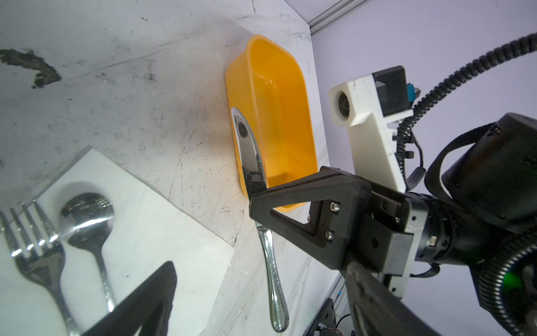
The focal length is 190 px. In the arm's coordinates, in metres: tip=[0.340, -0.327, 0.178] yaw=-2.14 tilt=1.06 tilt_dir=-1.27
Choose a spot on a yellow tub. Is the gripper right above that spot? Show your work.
Yellow tub: at (290, 87)
Where the gripper would land: (146, 247)
Gap right in the picture ~ 0.204 m
Gap up in the picture ~ 0.264 m
Picture right, in the arm's axes = (cos(yaw), sin(yaw)) = (cos(-2.14), sin(-2.14)) = (-0.539, -0.842)
Picture up, in the arm's axes = (-sin(yaw), cos(yaw)) = (0.842, -0.539)
Move = gap right * picture right + gap up * picture up = 0.204 * (-0.539, -0.842) + 0.264 * (0.842, -0.539) = (0.112, -0.314) m
Goal = tip + move = (0.340, -0.327) + (0.112, -0.314) = (0.452, -0.641) m
Distance to move = sqrt(0.112**2 + (-0.314)**2) = 0.333 m
Lined up (within 0.02 m)? 0.333 >= 0.02, so no
